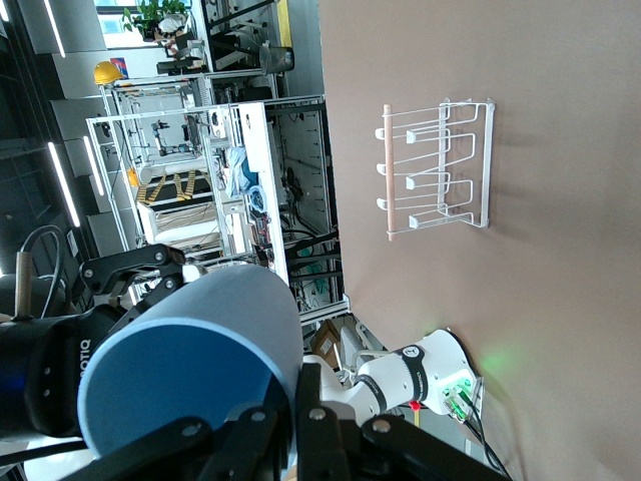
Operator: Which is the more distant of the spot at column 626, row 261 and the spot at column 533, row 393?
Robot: The spot at column 533, row 393
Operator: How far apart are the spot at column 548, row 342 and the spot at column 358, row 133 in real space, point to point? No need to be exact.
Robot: 0.80 m
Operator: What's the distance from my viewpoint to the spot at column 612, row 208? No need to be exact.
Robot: 0.53 m
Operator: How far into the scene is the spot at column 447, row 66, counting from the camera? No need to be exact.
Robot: 0.78 m
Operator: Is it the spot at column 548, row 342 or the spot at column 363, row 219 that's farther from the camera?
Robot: The spot at column 363, row 219
